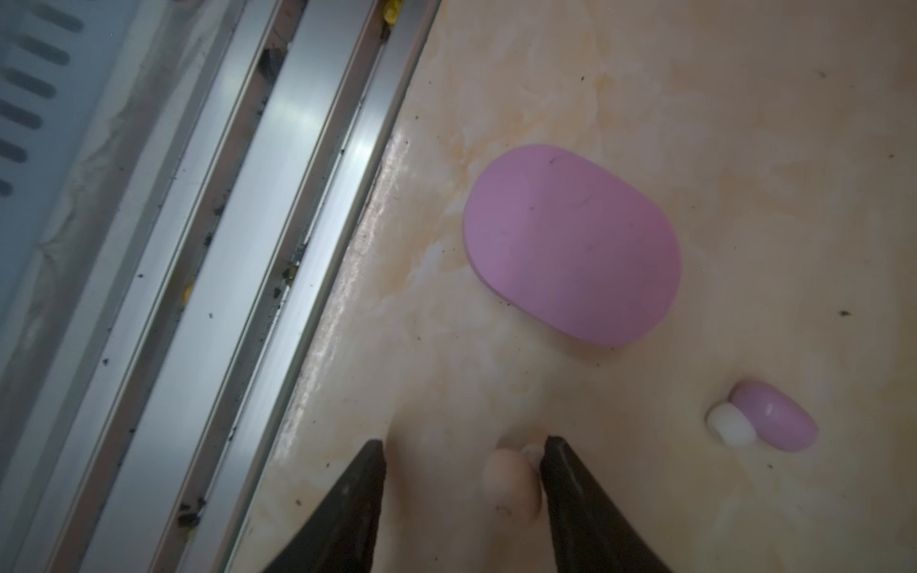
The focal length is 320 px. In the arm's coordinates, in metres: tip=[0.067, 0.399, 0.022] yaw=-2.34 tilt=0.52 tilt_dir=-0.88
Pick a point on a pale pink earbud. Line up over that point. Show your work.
Pale pink earbud: pixel (512, 482)
Going straight down, the gripper lands at: (461, 444)
Offset right in the picture ≈ 0.014 m
Offset up in the picture ≈ -0.006 m
Picture right, in the arm's axes = (cos(yaw), sin(yaw)) = (cos(-2.34), sin(-2.34)) = (-0.696, -0.718)
Picture up, in the arm's axes = (-sin(yaw), cos(yaw)) = (0.718, -0.696)
Move = offset right × picture right + offset up × picture up = 0.014 × (-0.696, -0.718) + (-0.006) × (0.718, -0.696) = (-0.014, -0.006) m
Target = tip + move = (0.067, 0.399) + (-0.014, -0.006) = (0.053, 0.393) m
Distance to move = √((-0.014)² + (-0.006)²) = 0.015 m
Already lined up (within 0.02 m)? 0.015 < 0.02, so yes
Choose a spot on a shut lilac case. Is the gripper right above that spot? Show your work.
Shut lilac case: pixel (570, 243)
Going straight down, the gripper lands at: (461, 444)
Offset right in the picture ≈ 0.026 m
Offset up in the picture ≈ 0.058 m
Picture right, in the arm's axes = (cos(yaw), sin(yaw)) = (cos(-2.34), sin(-2.34)) = (-0.696, -0.718)
Picture up, in the arm's axes = (-sin(yaw), cos(yaw)) = (0.718, -0.696)
Move = offset right × picture right + offset up × picture up = 0.026 × (-0.696, -0.718) + 0.058 × (0.718, -0.696) = (0.024, -0.059) m
Target = tip + move = (0.067, 0.399) + (0.024, -0.059) = (0.091, 0.340) m
Distance to move = √(0.024² + (-0.059)²) = 0.064 m
Lined up (within 0.02 m)? 0.064 ≥ 0.02, so no
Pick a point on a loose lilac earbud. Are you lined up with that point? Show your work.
Loose lilac earbud: pixel (766, 416)
Going straight down, the gripper lands at: (461, 444)
Offset right in the picture ≈ 0.091 m
Offset up in the picture ≈ 0.011 m
Picture right, in the arm's axes = (cos(yaw), sin(yaw)) = (cos(-2.34), sin(-2.34)) = (-0.696, -0.718)
Picture up, in the arm's axes = (-sin(yaw), cos(yaw)) = (0.718, -0.696)
Move = offset right × picture right + offset up × picture up = 0.091 × (-0.696, -0.718) + 0.011 × (0.718, -0.696) = (-0.055, -0.073) m
Target = tip + move = (0.067, 0.399) + (-0.055, -0.073) = (0.012, 0.326) m
Distance to move = √((-0.055)² + (-0.073)²) = 0.091 m
Lined up (within 0.02 m)? 0.091 ≥ 0.02, so no
